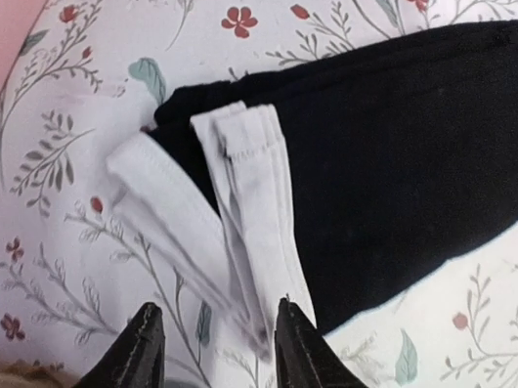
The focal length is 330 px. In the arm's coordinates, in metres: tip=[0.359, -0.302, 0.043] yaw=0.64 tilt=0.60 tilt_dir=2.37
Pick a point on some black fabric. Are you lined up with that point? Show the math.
Black fabric: at (411, 153)
Where the gripper would land if lowered vertically: (228, 291)
Offset right in the image ≈ 0.074 m
Offset up in the image ≈ 0.053 m
Image right, in the arm's axes = (cos(yaw), sin(yaw)) = (cos(0.64), sin(0.64)) = (0.802, 0.597)
Image up, in the arm's axes = (-sin(yaw), cos(yaw)) = (-0.597, 0.802)
Move = offset right × image right + offset up × image up = 0.074 × (0.802, 0.597) + 0.053 × (-0.597, 0.802) = (0.028, 0.087) m
Target = tip + move = (0.359, -0.302) + (0.028, 0.087) = (0.387, -0.215) m
Length of the move = √(0.028² + 0.087²) = 0.091 m
Lined up (within 0.02 m)? 0.091 ≥ 0.02, so no
